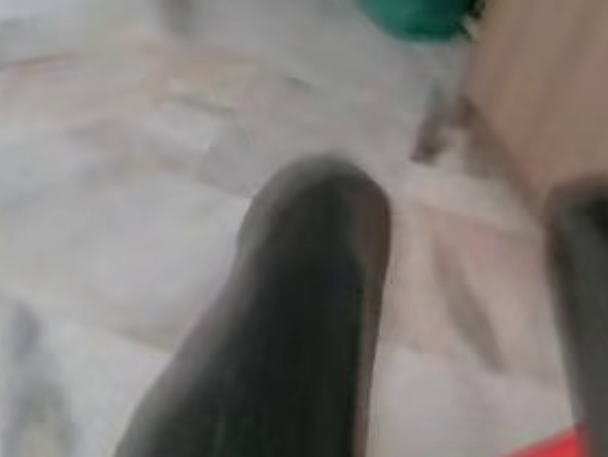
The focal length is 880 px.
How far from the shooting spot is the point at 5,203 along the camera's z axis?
128.0cm

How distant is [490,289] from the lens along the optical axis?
133.9 centimetres

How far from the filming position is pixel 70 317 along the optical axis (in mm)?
1160

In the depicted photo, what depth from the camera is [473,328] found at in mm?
1277

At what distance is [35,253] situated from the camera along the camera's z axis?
1.23 meters

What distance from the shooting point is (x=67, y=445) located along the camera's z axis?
1.03 metres
